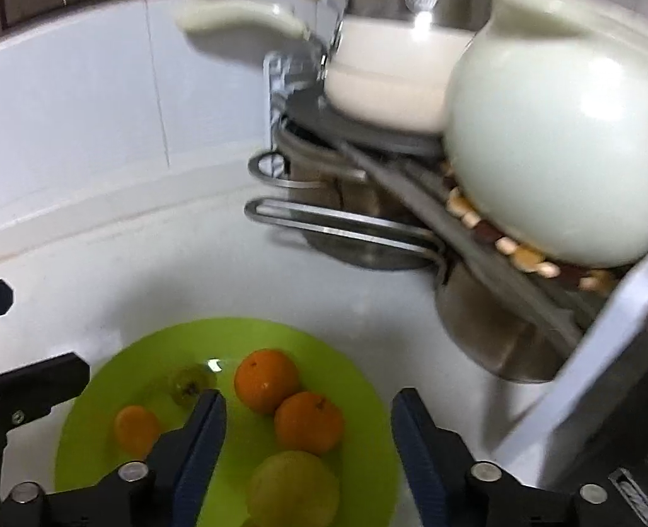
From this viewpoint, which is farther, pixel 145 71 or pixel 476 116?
pixel 145 71

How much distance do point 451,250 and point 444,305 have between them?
0.047m

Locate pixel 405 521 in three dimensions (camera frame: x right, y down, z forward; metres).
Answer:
(0.051, 0.154, 0.193)

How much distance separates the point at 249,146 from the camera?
0.456 metres

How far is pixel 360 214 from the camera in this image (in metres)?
0.314

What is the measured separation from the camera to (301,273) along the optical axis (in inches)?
14.17

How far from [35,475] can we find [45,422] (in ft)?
0.150

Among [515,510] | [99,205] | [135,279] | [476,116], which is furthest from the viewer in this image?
[99,205]

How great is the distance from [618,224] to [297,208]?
0.234 m

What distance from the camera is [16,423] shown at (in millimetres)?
84

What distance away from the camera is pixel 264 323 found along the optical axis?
28.5 centimetres

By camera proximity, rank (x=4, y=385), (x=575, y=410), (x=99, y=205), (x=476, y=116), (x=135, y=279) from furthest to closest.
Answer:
1. (x=99, y=205)
2. (x=135, y=279)
3. (x=575, y=410)
4. (x=476, y=116)
5. (x=4, y=385)

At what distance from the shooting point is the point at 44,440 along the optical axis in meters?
0.209

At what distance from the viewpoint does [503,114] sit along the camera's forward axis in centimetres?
15.1

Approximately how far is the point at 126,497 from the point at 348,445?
18.0cm

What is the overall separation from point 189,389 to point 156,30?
34.9cm

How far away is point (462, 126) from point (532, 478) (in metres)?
0.230

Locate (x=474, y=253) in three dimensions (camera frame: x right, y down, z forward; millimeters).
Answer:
(80, -6, 196)

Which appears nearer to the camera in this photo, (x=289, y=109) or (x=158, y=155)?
(x=289, y=109)

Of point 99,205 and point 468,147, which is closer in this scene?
point 468,147

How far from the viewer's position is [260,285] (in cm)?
34.6

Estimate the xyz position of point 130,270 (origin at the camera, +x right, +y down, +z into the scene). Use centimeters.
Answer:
(-19.3, 0.4, 35.4)

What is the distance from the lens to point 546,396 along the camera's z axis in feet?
0.522
